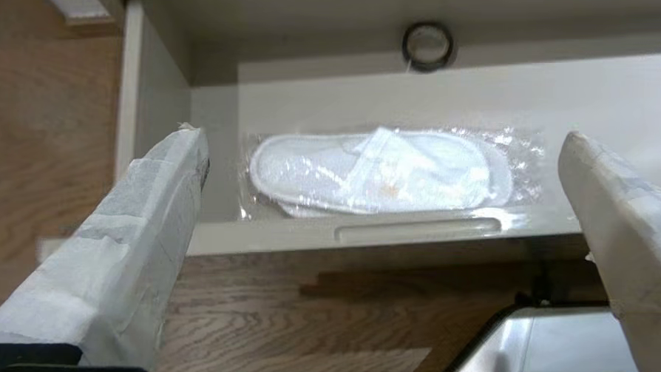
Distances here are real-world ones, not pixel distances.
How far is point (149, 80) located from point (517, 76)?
1.375 ft

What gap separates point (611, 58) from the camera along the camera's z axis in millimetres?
560

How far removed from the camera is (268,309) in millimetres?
920

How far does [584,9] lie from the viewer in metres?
0.551

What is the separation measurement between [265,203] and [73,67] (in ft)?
2.643

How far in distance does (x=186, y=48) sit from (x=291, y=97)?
0.148 meters

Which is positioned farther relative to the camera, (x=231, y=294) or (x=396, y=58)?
(x=231, y=294)

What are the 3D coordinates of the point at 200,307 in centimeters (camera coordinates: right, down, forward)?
(-25.1, 23.3, 94.3)

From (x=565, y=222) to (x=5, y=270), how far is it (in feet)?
3.572

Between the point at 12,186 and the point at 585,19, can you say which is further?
the point at 12,186

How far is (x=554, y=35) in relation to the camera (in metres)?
0.573

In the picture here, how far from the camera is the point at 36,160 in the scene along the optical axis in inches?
42.00

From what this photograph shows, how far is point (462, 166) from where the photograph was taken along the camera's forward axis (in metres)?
0.518

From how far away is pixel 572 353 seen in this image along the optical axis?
2.001 ft

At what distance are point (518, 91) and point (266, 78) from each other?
315 millimetres

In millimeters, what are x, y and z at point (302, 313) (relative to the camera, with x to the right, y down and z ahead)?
(-53, 242, 924)

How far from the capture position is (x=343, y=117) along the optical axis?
59.7 centimetres

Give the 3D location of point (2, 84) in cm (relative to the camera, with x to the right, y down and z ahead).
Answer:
(-76.0, -23.5, 111.9)

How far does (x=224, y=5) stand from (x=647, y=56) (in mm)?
503

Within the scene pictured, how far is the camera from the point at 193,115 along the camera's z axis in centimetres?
62.2

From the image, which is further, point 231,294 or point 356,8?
point 231,294
